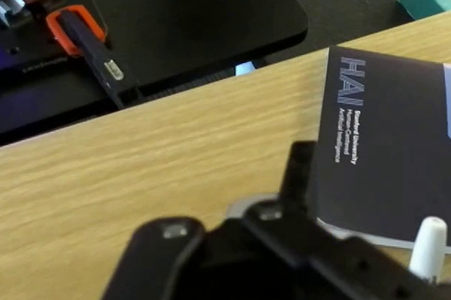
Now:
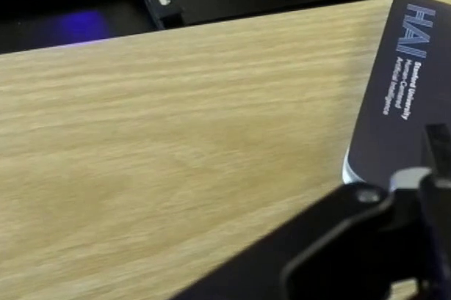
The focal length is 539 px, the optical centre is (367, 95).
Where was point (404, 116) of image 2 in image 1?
[353, 161]
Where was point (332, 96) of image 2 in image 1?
[289, 149]
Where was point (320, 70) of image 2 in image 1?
[274, 127]
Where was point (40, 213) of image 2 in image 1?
[51, 299]
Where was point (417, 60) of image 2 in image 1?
[356, 109]
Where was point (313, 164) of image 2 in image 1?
hidden
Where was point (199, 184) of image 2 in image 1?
hidden
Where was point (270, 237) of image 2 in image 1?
on the gripper
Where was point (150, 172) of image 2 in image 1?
hidden
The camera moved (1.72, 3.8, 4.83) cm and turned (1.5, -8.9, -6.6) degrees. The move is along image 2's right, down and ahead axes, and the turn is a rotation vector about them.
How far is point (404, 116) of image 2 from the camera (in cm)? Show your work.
Match in image 1: (353, 161)
Lens distortion: small
Corrected for the turn = (353, 161) rotated by (-1.5, 8.9, 6.6) degrees = (429, 179)
Parallax in y = 179 - 116 = 63 px
Pixels from centre = 179 - 95 = 84 px
Depth = (focal length · move down - pixels from centre · move ahead) / parallax = (539 · 3.8 - 84 · 4.83) / 63 = (2048.2 - 405.72) / 63 = 1642.48 / 63 = 26.1 cm
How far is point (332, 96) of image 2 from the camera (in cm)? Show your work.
Match in image 1: (289, 149)
Lens distortion: small
Corrected for the turn = (289, 149) rotated by (-1.5, 8.9, 6.6) degrees = (367, 158)
Parallax in y = 158 - 96 = 62 px
Pixels from centre = 158 - 95 = 63 px
Depth = (focal length · move down - pixels from centre · move ahead) / parallax = (539 · 3.8 - 63 · 4.83) / 62 = (2048.2 - 304.29) / 62 = 1743.91 / 62 = 28.1 cm
